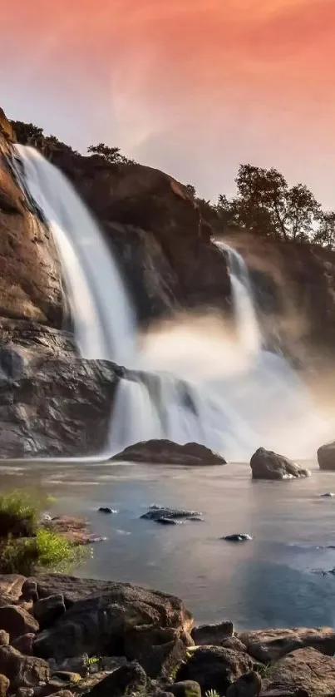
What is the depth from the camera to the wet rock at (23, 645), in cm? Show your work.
Edges: (11, 644), (33, 644)
Actual span across the view ≈ 22.4 cm
Apparent span = 33 - 11 = 22 px
Focal length ≈ 680 px
Depth = focal length * actual span / apparent span = 680 * 22.4 / 22 = 692.4 cm
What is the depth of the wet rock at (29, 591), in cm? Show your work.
Edges: (33, 578), (33, 602)
Actual span across the view ≈ 30.0 cm
Apparent span = 602 - 578 = 24 px
Depth = focal length * actual span / apparent span = 680 * 30.0 / 24 = 850.0 cm
